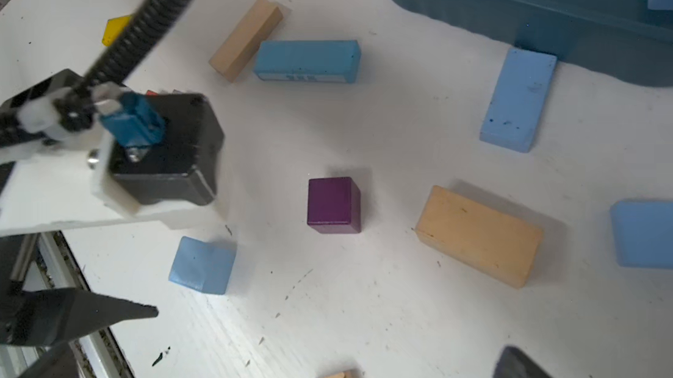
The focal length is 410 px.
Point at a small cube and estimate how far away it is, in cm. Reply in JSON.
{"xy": [201, 269], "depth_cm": 28.1}
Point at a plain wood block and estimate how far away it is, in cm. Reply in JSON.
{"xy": [470, 231], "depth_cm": 23.0}
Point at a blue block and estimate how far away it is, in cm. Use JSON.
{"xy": [526, 74], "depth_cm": 26.5}
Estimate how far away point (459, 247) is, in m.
0.228
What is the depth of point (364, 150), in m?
0.301
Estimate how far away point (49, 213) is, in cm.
15.2
